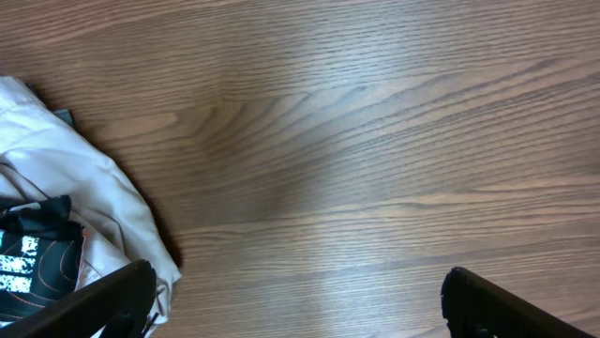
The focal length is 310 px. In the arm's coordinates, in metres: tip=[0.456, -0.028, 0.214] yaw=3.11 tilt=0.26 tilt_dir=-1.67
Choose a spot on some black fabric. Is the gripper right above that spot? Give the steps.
Black fabric: pixel (40, 222)
Spot straight below the gripper: (296, 160)
Error right in the picture ≈ -0.189 m
Error up in the picture ≈ -0.032 m
Picture right, in the arm's axes = (cos(yaw), sin(yaw)) = (cos(3.11), sin(3.11)) = (-1.000, 0.032)
Picture up, in the arm's axes = (-sin(yaw), cos(yaw)) = (-0.032, -1.000)
Move = error right × picture right + error up × picture up = -0.189 × (-1.000, 0.032) + (-0.032) × (-0.032, -1.000) = (0.190, 0.026) m
Goal = tip + move = (0.456, -0.028) + (0.190, 0.026) = (0.646, -0.002) m
Distance to move = √(0.190² + 0.026²) = 0.192 m
Lined up (within 0.02 m)? 0.192 ≥ 0.02, so no
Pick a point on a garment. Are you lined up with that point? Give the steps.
Garment: pixel (52, 165)
Spot straight below the gripper: (296, 160)
Error right in the picture ≈ -0.211 m
Error up in the picture ≈ 0.001 m
Picture right, in the arm's axes = (cos(yaw), sin(yaw)) = (cos(3.11), sin(3.11)) = (-1.000, 0.032)
Picture up, in the arm's axes = (-sin(yaw), cos(yaw)) = (-0.032, -1.000)
Move = error right × picture right + error up × picture up = -0.211 × (-1.000, 0.032) + 0.001 × (-0.032, -1.000) = (0.211, -0.008) m
Goal = tip + move = (0.456, -0.028) + (0.211, -0.008) = (0.667, -0.036) m
Distance to move = √(0.211² + (-0.008)²) = 0.211 m
Lined up (within 0.02 m)? 0.211 ≥ 0.02, so no
